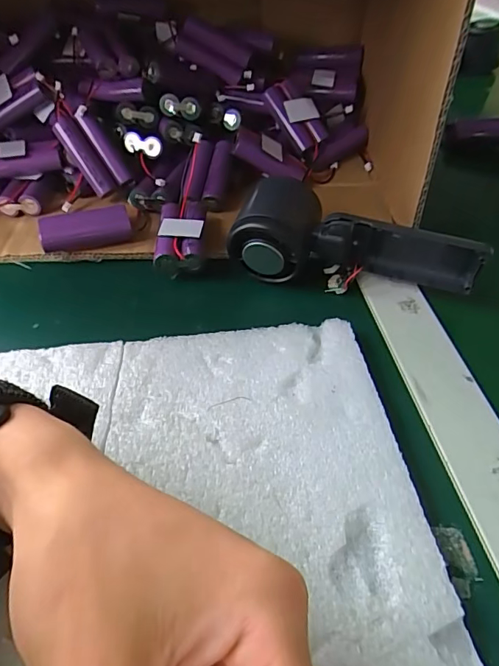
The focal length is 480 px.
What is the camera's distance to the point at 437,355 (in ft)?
0.96

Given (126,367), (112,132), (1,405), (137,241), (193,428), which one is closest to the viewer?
(1,405)

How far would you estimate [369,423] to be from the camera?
24.7cm

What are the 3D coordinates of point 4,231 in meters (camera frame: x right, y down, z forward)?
(-0.199, -0.082, 0.389)

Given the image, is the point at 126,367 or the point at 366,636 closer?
the point at 366,636

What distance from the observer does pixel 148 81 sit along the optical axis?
417mm

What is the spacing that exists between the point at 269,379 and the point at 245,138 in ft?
0.78

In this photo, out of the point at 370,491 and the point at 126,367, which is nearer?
the point at 370,491

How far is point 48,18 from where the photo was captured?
1.573ft

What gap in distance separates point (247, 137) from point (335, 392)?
254mm

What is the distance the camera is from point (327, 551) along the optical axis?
205 millimetres

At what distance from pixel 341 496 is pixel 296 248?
0.537 feet

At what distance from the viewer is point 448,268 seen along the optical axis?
0.32m

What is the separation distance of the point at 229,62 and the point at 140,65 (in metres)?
0.08

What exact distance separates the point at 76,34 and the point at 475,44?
0.55m

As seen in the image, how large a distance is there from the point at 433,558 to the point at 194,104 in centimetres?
38.3

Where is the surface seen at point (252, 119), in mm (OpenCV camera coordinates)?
(3, -208, 467)

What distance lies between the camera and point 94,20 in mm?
460

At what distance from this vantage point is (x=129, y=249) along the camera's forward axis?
1.197ft

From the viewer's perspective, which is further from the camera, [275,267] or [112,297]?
[112,297]

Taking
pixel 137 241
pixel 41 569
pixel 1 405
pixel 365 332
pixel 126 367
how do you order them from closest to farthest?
pixel 41 569, pixel 1 405, pixel 126 367, pixel 365 332, pixel 137 241

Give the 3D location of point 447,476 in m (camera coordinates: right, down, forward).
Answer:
(0.100, 0.072, 0.241)

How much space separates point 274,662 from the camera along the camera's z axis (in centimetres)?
11.5
